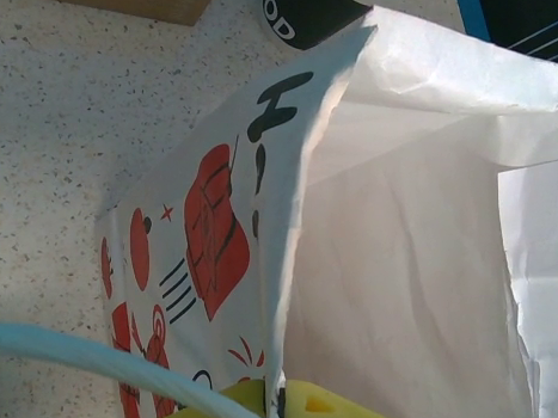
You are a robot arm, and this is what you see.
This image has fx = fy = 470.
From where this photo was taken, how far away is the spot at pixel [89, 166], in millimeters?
311 mm.
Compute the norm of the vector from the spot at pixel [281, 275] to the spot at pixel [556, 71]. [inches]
Roughly 4.1 in.
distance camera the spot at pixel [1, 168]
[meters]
Depth: 0.282 m.
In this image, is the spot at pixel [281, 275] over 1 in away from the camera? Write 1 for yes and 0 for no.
1
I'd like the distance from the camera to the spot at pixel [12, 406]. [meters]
Somewhere near 0.257 m.
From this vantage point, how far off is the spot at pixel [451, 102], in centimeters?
It's 11.7 cm away.
